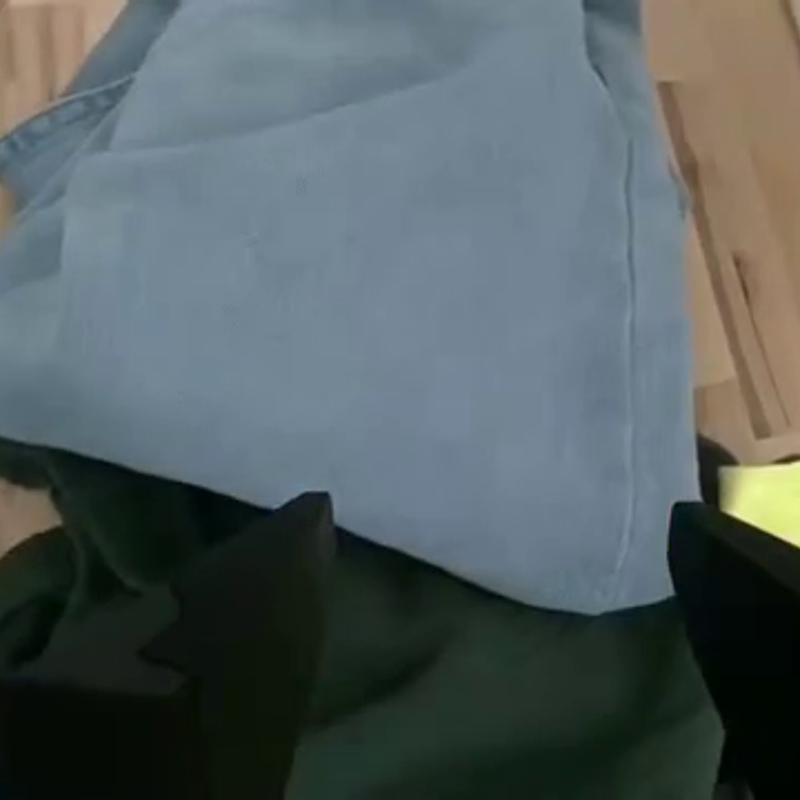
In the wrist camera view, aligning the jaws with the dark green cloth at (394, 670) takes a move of 0.024 m left and 0.089 m down.
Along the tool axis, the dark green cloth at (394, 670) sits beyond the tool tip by 0.071 m.
